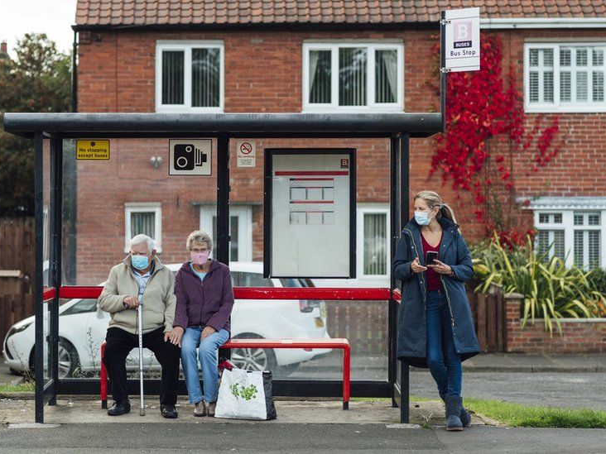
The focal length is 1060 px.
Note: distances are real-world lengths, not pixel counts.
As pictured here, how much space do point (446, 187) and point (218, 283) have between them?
11.1 metres

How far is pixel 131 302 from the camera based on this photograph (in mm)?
8868

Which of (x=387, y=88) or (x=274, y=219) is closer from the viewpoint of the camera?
(x=274, y=219)

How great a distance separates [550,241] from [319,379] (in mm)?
10900

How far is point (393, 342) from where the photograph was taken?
30.5 ft

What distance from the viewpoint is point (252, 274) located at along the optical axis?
9.58m

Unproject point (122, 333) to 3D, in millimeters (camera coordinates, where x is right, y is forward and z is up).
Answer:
(-1522, 8964, -903)

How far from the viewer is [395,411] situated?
9.14 m

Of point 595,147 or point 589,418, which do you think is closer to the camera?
point 589,418

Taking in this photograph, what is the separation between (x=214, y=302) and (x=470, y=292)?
8993 millimetres

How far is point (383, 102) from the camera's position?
1957 centimetres

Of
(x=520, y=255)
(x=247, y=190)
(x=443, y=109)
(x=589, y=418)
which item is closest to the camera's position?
(x=589, y=418)

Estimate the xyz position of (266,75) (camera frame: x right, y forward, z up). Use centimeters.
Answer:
(-68, 1947, 279)

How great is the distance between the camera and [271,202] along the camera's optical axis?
9477 millimetres

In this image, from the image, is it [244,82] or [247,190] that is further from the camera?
[244,82]

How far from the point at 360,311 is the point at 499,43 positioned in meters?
11.1

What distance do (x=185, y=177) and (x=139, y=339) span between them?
5.08 feet

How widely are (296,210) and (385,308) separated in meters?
1.18

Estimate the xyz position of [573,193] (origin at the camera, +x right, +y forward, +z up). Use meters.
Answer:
(4.97, 19.34, 0.62)

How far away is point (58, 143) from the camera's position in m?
9.42

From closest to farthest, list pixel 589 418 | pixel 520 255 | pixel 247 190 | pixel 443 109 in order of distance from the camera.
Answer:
pixel 589 418 → pixel 247 190 → pixel 443 109 → pixel 520 255

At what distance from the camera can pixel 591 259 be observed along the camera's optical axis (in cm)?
1931

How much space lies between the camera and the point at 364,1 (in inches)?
771
